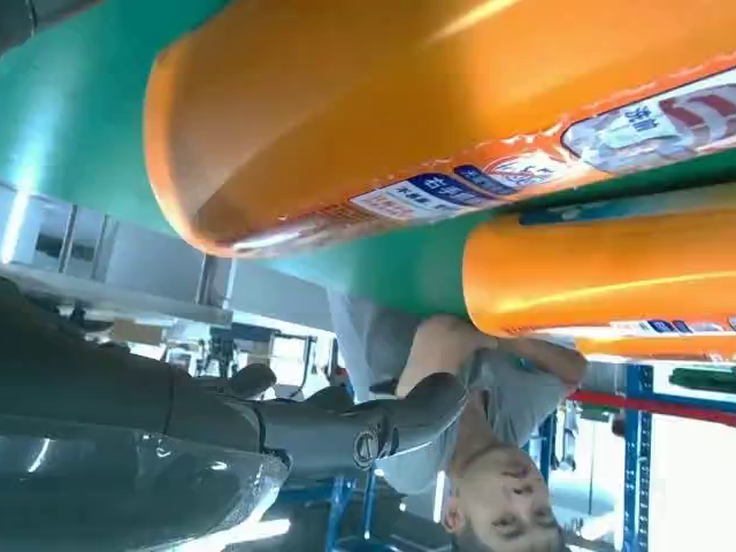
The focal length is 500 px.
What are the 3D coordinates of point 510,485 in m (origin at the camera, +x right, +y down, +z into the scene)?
(0.218, 0.326, 0.787)

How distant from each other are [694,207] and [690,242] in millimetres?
17

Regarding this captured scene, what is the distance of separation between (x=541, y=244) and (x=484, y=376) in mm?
746

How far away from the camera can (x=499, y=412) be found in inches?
38.64

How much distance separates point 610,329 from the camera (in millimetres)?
267

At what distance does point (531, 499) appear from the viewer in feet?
2.567

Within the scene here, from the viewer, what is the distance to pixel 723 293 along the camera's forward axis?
21.5 cm

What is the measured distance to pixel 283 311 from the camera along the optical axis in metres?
1.438

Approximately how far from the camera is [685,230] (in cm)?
22.2

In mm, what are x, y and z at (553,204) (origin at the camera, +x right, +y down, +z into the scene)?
(103, -40, 288)

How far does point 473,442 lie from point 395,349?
0.214m

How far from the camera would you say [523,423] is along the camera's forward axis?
1.004 m

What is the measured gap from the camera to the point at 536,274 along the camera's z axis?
26.9 centimetres

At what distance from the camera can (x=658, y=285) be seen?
23.0 centimetres

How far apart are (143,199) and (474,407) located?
0.727 m

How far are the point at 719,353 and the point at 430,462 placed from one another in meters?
0.514

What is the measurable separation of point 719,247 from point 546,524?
700 millimetres

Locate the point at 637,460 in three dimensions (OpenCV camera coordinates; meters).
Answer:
(1.272, 0.877, 2.448)

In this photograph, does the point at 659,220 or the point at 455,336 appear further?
the point at 455,336
